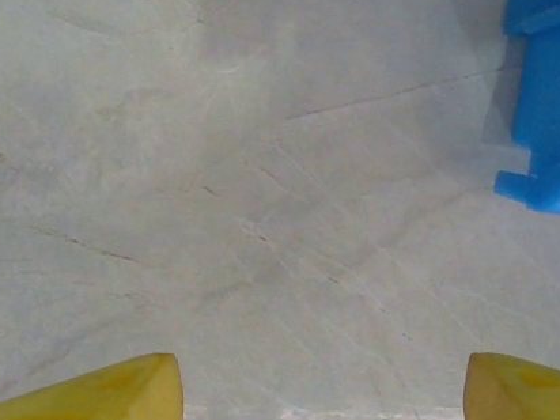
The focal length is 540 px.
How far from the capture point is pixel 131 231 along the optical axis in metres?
0.207

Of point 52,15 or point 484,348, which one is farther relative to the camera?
point 484,348

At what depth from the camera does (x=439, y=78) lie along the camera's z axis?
0.198m

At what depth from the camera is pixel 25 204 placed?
20.5 centimetres

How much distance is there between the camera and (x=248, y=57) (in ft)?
0.643

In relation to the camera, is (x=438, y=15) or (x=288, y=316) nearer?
(x=438, y=15)

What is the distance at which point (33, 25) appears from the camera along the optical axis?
193 millimetres

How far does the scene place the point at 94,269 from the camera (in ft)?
0.688

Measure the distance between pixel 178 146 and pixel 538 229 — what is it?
0.146 metres

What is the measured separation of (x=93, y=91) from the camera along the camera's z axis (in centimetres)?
19.8

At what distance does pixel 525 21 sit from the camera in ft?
0.581

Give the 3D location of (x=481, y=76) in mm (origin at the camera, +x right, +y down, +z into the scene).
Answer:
(78, -51, 198)

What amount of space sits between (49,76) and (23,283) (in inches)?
3.09

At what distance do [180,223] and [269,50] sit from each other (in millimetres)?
73

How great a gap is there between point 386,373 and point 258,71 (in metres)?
0.131

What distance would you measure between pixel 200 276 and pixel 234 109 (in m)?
0.066

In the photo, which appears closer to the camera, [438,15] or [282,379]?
[438,15]

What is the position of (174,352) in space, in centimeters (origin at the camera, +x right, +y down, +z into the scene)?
(-4.1, 5.6, 21.6)

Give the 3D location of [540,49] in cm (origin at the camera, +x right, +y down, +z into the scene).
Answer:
(9.2, -5.6, 17.8)

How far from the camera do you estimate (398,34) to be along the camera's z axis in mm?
195

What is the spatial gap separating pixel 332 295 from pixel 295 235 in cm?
2.8
